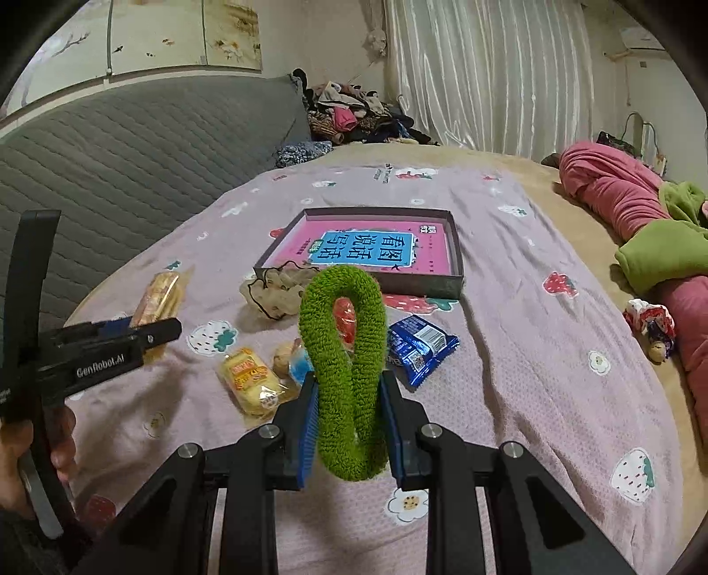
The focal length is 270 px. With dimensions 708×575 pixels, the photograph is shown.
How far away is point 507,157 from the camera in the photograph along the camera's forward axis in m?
1.198

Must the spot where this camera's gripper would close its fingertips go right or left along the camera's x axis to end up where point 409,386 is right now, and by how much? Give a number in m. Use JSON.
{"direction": "right", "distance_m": 0.051}

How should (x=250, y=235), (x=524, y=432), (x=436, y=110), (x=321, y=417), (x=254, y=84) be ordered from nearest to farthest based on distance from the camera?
(x=321, y=417) < (x=524, y=432) < (x=250, y=235) < (x=254, y=84) < (x=436, y=110)

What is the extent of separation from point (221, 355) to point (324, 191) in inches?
21.56

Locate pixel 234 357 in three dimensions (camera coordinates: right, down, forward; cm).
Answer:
(-11.9, 4.9, 25.6)

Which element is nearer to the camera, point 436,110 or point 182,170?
point 182,170

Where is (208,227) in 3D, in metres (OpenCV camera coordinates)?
(-0.367, -0.209, 0.604)

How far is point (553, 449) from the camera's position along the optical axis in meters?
0.161

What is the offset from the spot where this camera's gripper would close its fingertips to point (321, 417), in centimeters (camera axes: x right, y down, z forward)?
(-1.3, 0.6, -2.9)

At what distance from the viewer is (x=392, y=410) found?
0.086 m

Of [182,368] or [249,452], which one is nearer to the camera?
[249,452]

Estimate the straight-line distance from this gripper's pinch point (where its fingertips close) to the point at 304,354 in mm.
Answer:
95

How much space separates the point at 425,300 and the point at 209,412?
0.286m

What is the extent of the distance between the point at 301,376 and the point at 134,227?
73.4cm

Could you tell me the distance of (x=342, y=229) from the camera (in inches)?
20.24

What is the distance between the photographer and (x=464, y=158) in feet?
3.504

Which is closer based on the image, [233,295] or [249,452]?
[249,452]

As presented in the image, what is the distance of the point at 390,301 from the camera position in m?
0.346

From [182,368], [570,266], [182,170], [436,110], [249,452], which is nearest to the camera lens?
[249,452]

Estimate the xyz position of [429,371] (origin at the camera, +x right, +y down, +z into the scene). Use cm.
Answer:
(7.2, 5.7, 23.9)

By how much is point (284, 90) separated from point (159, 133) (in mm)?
1057

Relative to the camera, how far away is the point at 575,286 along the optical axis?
0.318m

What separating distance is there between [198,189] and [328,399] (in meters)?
0.981

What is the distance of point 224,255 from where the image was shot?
1.589 ft

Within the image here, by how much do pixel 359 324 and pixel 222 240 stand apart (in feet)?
1.727

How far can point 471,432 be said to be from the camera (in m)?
0.195

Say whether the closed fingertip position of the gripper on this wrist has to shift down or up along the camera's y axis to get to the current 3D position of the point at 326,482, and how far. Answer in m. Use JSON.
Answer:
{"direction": "down", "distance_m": 0.094}
